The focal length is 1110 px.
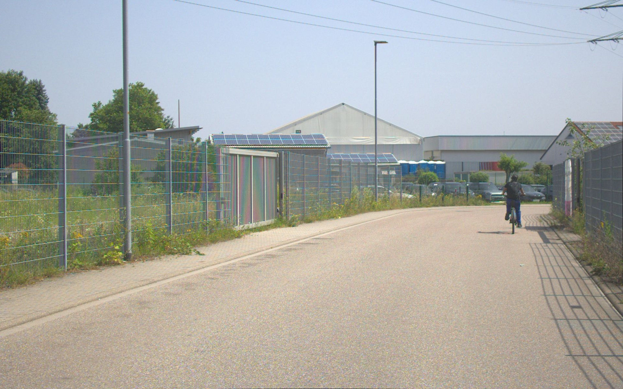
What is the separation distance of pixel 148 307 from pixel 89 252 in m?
4.37

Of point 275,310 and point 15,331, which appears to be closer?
point 15,331

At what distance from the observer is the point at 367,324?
1132cm

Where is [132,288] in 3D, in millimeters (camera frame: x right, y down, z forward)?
(-2217, 1227, 13938)

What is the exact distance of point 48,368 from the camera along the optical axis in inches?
338

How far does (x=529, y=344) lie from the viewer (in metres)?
10.2

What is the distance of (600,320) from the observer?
11905 millimetres

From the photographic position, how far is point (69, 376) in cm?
820

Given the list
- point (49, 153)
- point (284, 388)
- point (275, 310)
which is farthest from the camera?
point (49, 153)

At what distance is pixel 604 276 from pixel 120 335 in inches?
357

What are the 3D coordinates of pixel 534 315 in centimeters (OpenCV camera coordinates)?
(251, 138, 1236)

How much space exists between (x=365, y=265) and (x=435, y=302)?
5149 mm

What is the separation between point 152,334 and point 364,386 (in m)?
2.98

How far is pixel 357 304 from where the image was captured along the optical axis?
42.8 feet

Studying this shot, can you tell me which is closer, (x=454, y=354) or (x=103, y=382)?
(x=103, y=382)

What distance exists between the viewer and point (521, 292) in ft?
48.1

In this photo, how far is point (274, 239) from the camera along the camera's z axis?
2451 centimetres

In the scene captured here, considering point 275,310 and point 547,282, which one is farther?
point 547,282

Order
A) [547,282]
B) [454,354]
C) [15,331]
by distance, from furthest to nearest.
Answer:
1. [547,282]
2. [15,331]
3. [454,354]

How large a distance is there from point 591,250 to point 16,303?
13.9 meters

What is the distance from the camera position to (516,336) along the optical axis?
10719mm

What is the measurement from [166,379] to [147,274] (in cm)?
796

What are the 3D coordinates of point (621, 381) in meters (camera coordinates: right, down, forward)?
(2.35, 1.43, 8.37)
